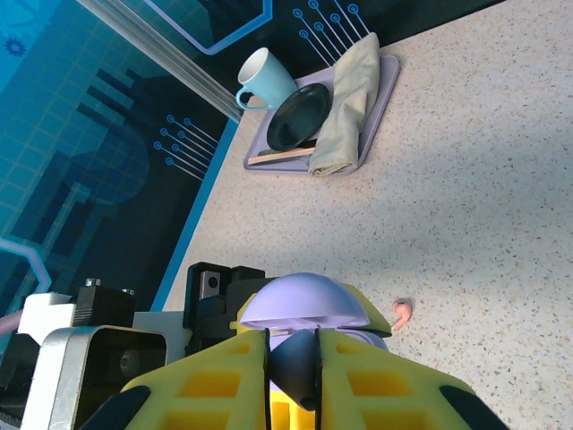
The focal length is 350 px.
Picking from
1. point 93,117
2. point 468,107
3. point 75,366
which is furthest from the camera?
point 93,117

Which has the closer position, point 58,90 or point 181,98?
point 58,90

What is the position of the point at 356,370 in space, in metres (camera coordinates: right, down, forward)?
(0.014, 0.030, 0.069)

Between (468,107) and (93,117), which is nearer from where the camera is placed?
(468,107)

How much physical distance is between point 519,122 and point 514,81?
63 millimetres

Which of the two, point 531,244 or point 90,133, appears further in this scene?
point 90,133

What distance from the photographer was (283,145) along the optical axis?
650 millimetres

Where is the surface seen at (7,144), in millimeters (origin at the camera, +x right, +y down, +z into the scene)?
(-498, -132, 617)

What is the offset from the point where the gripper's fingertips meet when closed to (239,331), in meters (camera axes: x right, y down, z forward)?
(-0.022, 0.014, 0.060)

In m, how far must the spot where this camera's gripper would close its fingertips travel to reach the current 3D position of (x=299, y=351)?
0.005

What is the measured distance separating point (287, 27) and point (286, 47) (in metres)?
0.051

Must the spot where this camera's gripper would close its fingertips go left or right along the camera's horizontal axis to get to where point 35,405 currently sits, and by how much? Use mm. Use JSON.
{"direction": "left", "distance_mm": 83}

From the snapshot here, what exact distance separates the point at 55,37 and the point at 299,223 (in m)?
0.594

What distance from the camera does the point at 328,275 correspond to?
0.478m

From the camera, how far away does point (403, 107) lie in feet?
1.694

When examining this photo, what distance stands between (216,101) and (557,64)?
0.708m

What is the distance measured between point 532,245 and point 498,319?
78 mm

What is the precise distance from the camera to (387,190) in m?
0.472

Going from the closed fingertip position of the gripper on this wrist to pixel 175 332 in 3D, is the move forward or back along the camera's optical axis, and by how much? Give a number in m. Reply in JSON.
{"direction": "forward", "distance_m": 0.080}

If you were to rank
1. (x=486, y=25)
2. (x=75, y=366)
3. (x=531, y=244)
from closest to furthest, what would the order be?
(x=75, y=366)
(x=531, y=244)
(x=486, y=25)

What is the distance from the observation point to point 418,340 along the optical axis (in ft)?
1.186

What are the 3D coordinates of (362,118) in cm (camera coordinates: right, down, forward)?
(11.2, -15.0, 52.5)

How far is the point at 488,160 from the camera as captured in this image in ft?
1.291

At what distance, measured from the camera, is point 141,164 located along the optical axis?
0.778 m

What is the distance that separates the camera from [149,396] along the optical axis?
0.060 metres

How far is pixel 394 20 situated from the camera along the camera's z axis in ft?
1.836

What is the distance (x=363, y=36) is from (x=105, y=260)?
665 mm
